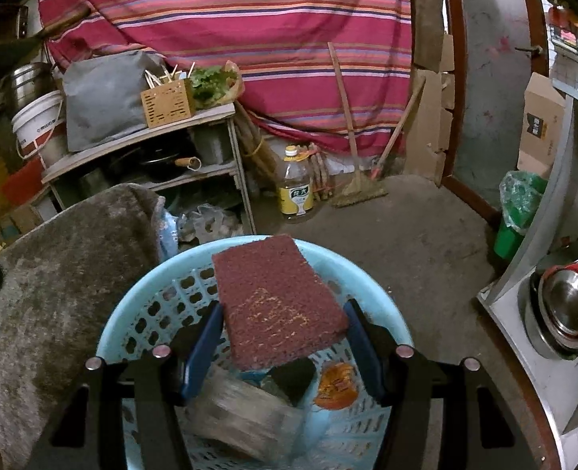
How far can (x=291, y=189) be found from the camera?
1.003 meters

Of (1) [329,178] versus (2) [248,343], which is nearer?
(2) [248,343]

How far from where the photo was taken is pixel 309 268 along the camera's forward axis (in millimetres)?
135

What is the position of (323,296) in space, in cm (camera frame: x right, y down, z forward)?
(1.7, 3.0, 11.9)

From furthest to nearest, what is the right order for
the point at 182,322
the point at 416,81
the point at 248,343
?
1. the point at 416,81
2. the point at 182,322
3. the point at 248,343

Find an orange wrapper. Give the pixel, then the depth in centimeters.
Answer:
[337,384], 23.8 centimeters

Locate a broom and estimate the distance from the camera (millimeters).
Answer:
(357, 184), 1192 millimeters

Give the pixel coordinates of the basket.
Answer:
(129, 316)

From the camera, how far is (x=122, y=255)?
0.265 meters

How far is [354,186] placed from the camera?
1194 millimetres

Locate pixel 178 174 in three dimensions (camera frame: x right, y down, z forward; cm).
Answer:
(-37.8, -20.8, 77.0)

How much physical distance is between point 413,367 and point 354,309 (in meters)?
0.043

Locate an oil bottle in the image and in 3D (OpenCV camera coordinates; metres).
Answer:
(297, 188), at (0.035, -0.190, 1.005)

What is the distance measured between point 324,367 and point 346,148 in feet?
3.762

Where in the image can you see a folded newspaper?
[241,420]

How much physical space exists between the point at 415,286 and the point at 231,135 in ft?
2.608

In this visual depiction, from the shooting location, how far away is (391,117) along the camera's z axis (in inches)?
46.41

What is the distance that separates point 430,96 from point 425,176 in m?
0.512

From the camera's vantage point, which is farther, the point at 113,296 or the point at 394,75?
the point at 394,75

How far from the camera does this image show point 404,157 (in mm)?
1347

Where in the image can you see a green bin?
(518,216)

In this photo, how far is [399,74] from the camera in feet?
3.348

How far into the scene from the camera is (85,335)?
156mm
